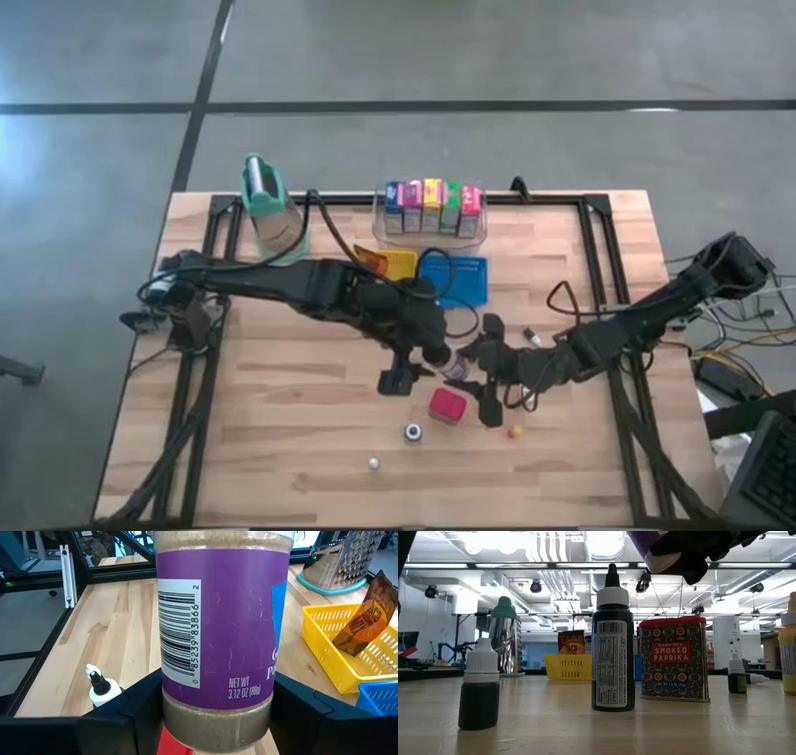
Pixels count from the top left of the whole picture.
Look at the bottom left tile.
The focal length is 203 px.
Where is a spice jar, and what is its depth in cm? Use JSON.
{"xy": [217, 624], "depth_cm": 6.1}
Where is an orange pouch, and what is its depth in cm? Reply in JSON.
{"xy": [367, 615], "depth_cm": 30.2}
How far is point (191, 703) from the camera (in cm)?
7.0
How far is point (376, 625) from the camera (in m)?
0.283
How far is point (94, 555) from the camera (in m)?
1.752
